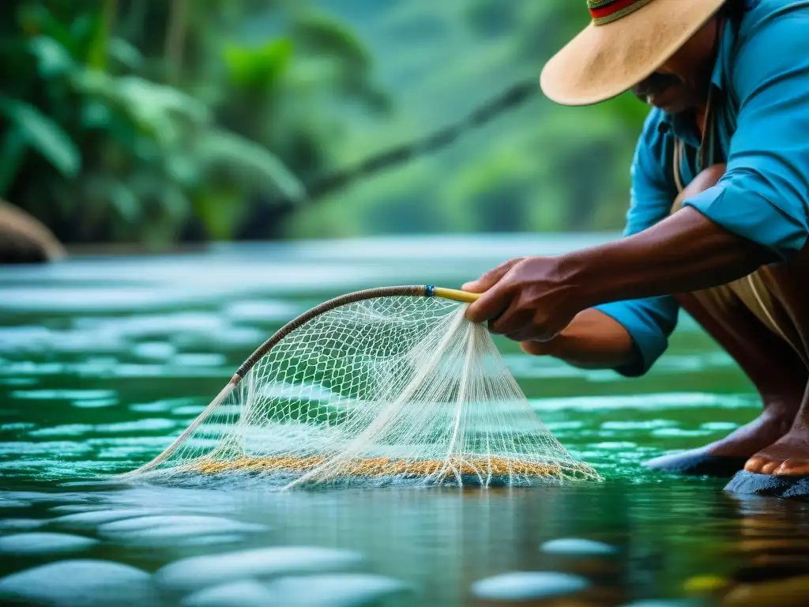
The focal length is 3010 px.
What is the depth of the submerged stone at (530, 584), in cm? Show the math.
Opposite edges: (471, 586), (589, 585)
Actual size ≈ 12.3 cm
Size in pixels = √((589 - 471)² + (586 - 585)²) = 118 px
Depth = focal length × actual size / size in pixels = 3010 × 12.3 / 118 = 313.8 cm
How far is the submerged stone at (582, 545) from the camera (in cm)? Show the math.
Opposite edges: (540, 546), (613, 546)
Actual size ≈ 8.1 cm
Size in pixels = 613 - 540 = 73 px
Depth = focal length × actual size / size in pixels = 3010 × 8.1 / 73 = 334.0 cm
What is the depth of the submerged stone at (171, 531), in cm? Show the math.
Opposite edges: (98, 529), (264, 529)
Actual size ≈ 19.0 cm
Size in pixels = 264 - 98 = 166 px
Depth = focal length × actual size / size in pixels = 3010 × 19.0 / 166 = 344.5 cm
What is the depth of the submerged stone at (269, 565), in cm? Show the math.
Opposite edges: (157, 580), (355, 552)
Actual size ≈ 21.6 cm
Size in pixels = √((355 - 157)² + (580 - 552)²) = 200 px
Depth = focal length × actual size / size in pixels = 3010 × 21.6 / 200 = 325.1 cm
